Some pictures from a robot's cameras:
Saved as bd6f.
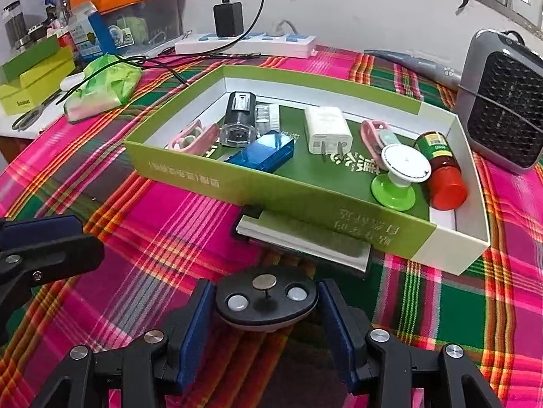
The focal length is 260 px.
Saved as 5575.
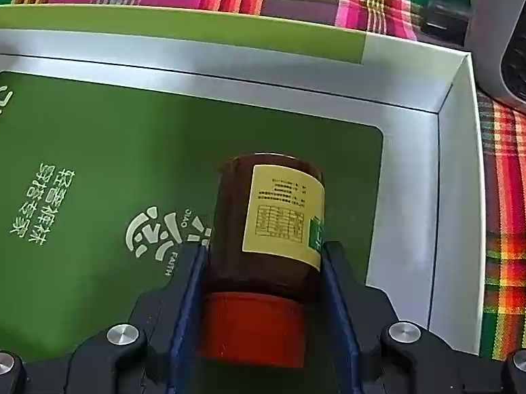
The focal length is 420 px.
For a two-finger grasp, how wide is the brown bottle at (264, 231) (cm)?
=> 2.8
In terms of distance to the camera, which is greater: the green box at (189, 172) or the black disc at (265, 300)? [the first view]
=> green box
